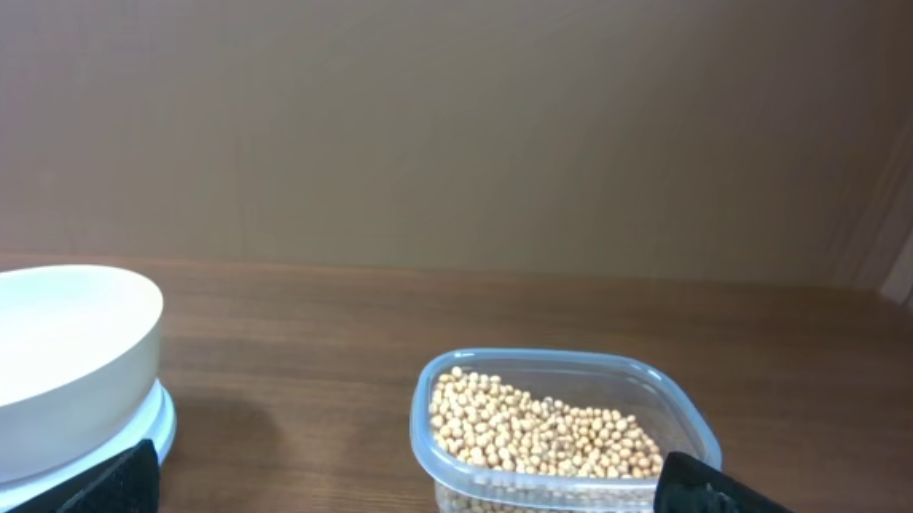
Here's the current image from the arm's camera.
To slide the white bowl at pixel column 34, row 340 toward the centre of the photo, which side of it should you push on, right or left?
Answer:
Left.
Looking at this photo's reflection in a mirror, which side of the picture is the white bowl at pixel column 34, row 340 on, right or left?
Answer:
Right.
